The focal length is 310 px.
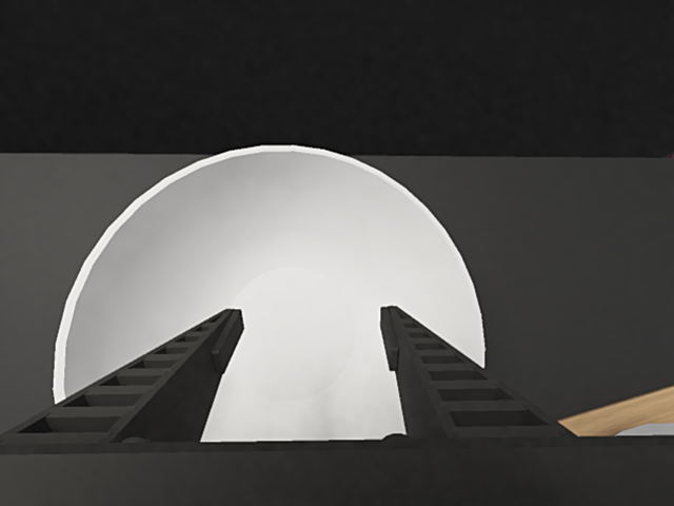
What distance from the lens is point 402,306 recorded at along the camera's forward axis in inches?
7.04

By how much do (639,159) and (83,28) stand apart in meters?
0.54

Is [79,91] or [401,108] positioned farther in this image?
[401,108]

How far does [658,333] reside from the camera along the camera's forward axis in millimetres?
238

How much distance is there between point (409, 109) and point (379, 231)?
0.36 m

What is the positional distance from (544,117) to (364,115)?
32.6 cm

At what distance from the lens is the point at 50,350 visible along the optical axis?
0.500 feet

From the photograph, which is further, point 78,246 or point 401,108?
point 401,108

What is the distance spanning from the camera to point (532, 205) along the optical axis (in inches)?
9.65

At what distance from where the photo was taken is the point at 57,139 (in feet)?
1.41

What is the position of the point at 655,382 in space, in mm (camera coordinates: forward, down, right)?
(225, 95, 235)

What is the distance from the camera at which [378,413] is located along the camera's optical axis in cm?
16.1

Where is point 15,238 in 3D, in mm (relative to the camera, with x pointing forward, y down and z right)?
(162, -8, -171)

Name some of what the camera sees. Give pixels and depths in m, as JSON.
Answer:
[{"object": "bowl", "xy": [288, 281], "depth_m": 0.183}]

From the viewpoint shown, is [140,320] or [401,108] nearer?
[140,320]

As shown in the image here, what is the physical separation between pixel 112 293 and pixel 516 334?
9.35 inches

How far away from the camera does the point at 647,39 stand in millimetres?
393

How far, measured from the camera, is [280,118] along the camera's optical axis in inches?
17.60
